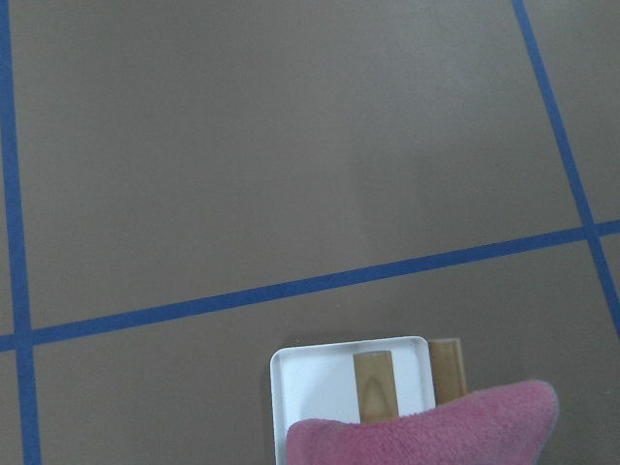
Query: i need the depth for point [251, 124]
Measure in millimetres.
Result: ~326mm
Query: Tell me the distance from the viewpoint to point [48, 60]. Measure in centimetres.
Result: ~32.0cm
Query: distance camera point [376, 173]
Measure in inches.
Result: ~13.0in
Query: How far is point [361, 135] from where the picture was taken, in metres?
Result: ~0.334m
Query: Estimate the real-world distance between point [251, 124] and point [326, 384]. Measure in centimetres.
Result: ~18.8cm
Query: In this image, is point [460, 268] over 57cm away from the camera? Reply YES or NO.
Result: NO
